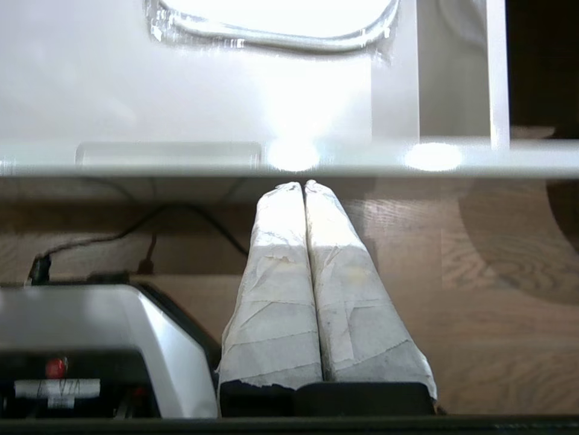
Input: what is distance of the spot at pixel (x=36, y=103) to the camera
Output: 0.435 m
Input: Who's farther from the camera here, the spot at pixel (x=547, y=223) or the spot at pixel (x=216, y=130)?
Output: The spot at pixel (x=547, y=223)
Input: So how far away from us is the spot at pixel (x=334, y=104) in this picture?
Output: 0.451 m
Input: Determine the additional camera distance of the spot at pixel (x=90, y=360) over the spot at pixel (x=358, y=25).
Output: 0.127 m
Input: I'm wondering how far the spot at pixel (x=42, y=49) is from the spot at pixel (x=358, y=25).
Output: 0.369 m
